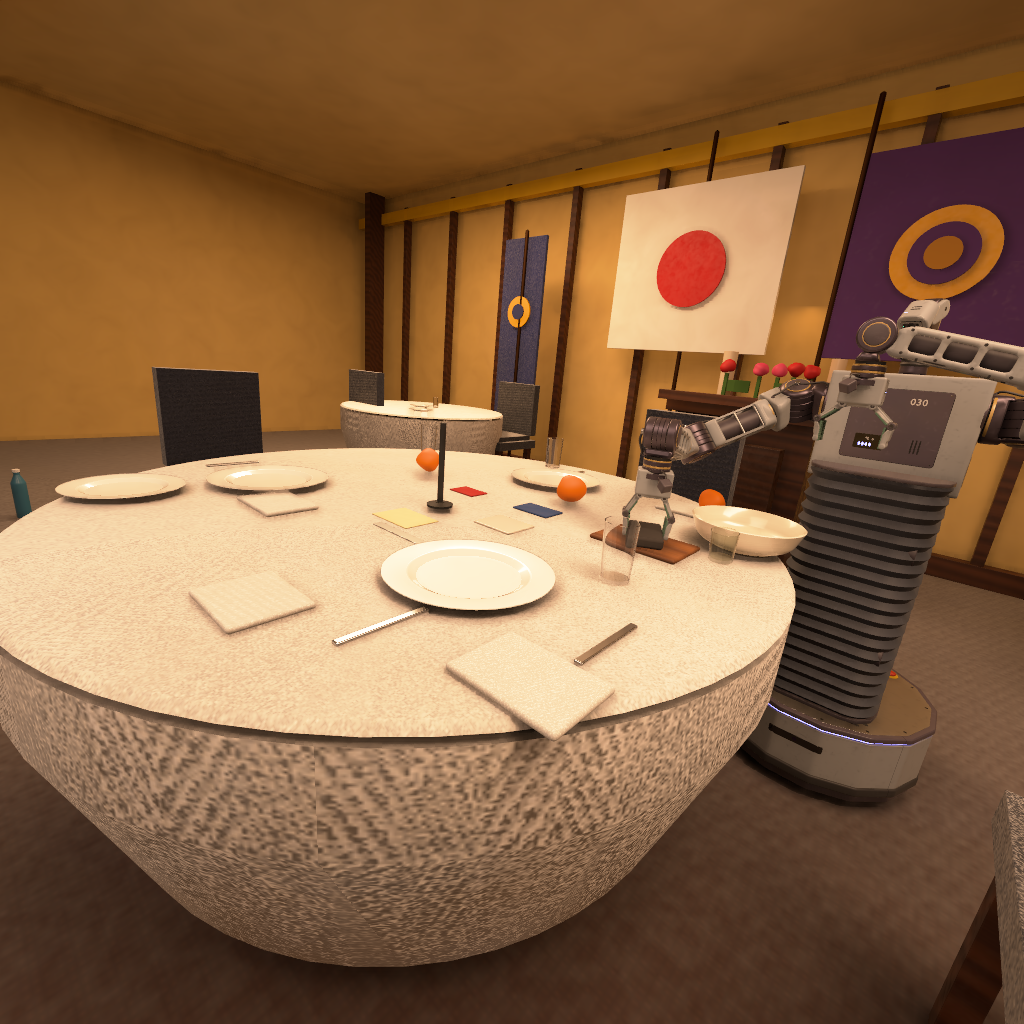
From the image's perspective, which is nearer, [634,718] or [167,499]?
[634,718]

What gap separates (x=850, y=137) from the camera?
11.253 ft

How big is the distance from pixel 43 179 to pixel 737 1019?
24.511 ft

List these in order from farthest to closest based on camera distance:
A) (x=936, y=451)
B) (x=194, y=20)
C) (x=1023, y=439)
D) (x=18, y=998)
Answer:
(x=194, y=20)
(x=936, y=451)
(x=1023, y=439)
(x=18, y=998)

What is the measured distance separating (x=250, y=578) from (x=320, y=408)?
23.451 feet

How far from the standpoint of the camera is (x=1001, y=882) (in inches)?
28.79

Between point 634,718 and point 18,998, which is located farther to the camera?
point 18,998

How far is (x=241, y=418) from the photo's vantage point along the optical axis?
251.7cm

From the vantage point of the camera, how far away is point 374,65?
3681 mm

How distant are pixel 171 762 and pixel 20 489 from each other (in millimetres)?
3563

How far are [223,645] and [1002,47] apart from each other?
16.157ft

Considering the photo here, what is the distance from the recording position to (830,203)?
11.680 feet

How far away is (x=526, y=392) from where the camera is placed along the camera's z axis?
4.455 meters

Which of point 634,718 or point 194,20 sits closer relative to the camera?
point 634,718

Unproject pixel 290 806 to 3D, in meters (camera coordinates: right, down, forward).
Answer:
(-0.249, 0.331, 0.555)

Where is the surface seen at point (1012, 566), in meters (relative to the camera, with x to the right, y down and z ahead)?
(3.264, 0.355, 3.223)

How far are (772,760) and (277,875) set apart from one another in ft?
4.596

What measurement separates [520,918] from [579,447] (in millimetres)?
4775

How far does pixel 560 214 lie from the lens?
5031 millimetres

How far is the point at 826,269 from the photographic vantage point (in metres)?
3.636

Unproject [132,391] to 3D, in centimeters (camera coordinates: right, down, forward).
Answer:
(-433.3, -137.6, 564.3)

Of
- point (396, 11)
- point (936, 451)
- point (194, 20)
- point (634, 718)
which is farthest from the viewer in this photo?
point (194, 20)

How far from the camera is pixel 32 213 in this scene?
474.0 centimetres
